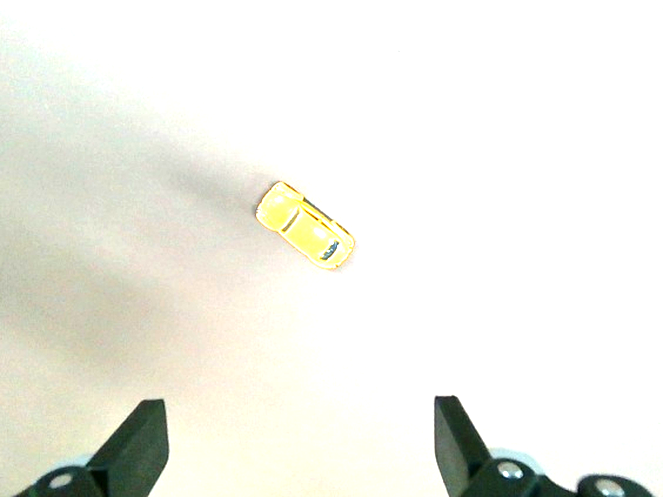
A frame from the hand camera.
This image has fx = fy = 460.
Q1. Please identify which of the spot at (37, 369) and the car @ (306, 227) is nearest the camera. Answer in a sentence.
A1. That would be the car @ (306, 227).

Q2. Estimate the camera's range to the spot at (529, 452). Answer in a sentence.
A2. It's about 521 mm away.

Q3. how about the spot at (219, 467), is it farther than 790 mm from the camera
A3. No

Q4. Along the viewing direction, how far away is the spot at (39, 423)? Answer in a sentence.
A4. The spot at (39, 423) sits about 543 mm away.

